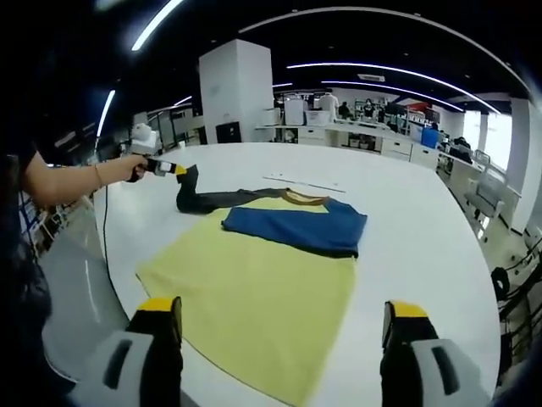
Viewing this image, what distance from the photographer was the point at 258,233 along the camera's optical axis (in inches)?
13.56

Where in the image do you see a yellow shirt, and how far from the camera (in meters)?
(254, 293), 0.237 meters

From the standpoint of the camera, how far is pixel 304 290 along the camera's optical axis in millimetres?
236

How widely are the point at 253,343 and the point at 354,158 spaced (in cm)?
82.6

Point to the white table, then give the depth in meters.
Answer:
(406, 212), 0.382 meters

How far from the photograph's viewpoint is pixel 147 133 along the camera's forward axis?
301 millimetres

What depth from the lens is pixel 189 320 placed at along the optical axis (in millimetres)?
200

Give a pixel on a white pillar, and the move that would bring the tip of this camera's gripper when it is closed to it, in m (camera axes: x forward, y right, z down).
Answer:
(237, 89), offset (2.139, -0.671, -2.099)

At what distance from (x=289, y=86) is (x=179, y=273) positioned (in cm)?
642.1

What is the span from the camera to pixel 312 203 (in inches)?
17.10

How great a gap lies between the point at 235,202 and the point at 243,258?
0.191m

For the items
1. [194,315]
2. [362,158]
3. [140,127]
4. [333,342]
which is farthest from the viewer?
[362,158]

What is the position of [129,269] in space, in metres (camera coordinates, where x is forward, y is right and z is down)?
(0.278, -0.326, 0.114)

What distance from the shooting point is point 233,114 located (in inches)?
98.50

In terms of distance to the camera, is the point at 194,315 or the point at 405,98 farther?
the point at 405,98

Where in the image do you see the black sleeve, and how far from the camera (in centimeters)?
(212, 199), 46.5 centimeters

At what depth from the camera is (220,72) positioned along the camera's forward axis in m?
2.208

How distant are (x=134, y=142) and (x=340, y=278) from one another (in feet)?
1.614

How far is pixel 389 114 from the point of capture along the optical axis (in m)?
3.874

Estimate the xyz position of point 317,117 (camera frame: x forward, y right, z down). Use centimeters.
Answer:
(211.0, 52.0, -135.2)

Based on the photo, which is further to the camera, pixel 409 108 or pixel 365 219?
pixel 409 108
